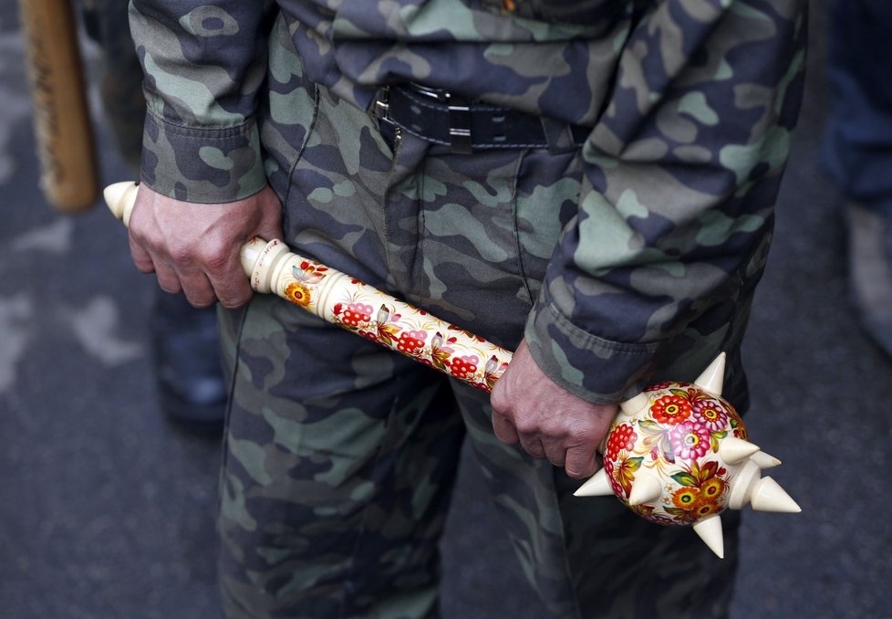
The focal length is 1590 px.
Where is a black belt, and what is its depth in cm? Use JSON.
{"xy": [470, 122], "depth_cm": 134.8}
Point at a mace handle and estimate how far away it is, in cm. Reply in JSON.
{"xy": [355, 305], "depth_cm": 147.4}
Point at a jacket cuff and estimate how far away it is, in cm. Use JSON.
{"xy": [586, 356], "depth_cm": 134.5}
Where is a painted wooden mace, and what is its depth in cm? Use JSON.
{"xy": [641, 440], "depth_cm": 137.6}
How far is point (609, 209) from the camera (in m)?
1.309
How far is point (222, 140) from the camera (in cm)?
146.5
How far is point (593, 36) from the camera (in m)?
1.293
